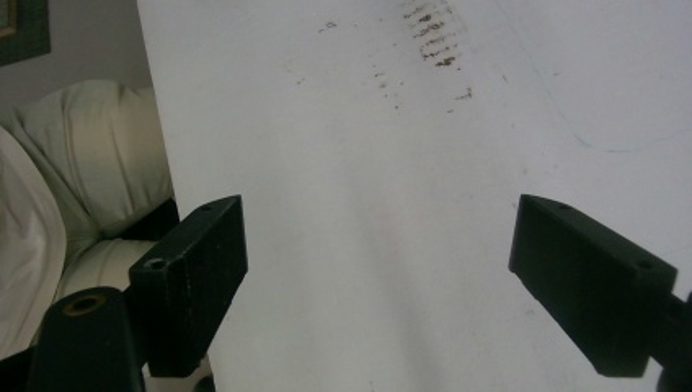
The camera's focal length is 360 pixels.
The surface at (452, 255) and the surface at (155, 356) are 20.6 cm apart.
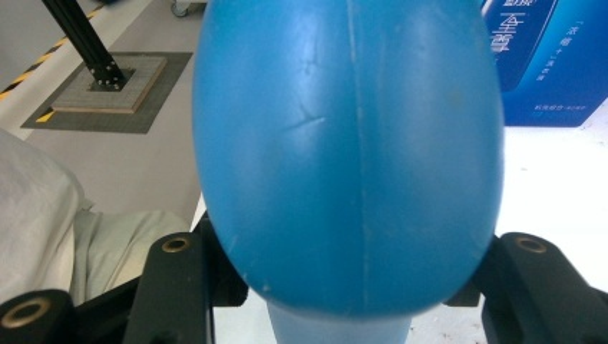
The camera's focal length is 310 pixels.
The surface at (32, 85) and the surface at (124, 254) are 174.5 cm apart.
